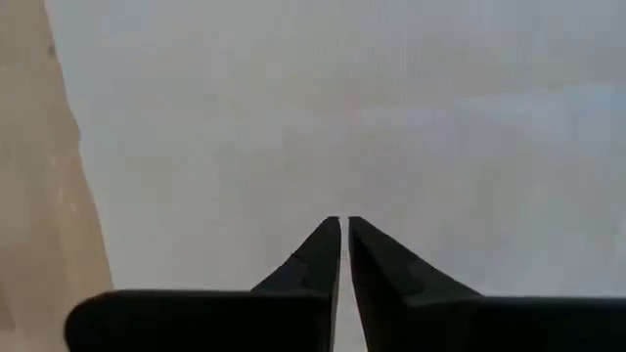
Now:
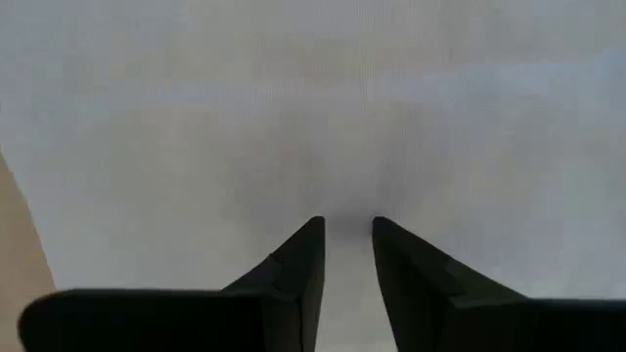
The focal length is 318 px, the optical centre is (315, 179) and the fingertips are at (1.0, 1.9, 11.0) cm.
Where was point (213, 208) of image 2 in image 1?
[238, 216]
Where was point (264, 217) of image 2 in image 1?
[279, 224]
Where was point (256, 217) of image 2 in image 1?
[272, 223]
